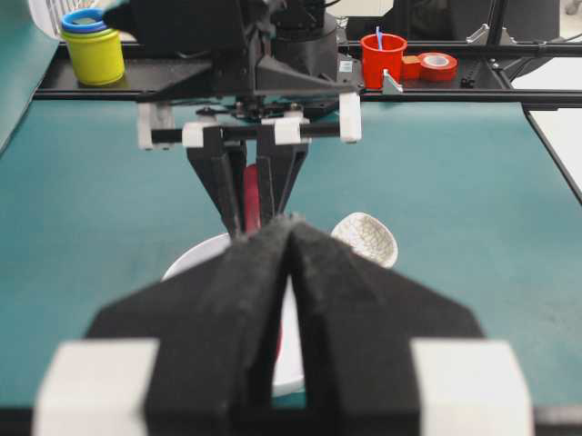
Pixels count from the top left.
the surface at 512,162 camera depth:
0.657 m.
the surface at 254,137 depth:
0.339 m.
the surface at 188,84 ↔ the surface at 512,162 distance:
0.464 m.
the surface at 433,215 to the surface at 87,165 dist:
0.383 m.
the surface at 87,165 camera range:
0.653 m.
camera-nearest of the surface at 498,117 and the surface at 433,215:
The surface at 433,215.
the surface at 188,84 depth:
0.315 m.
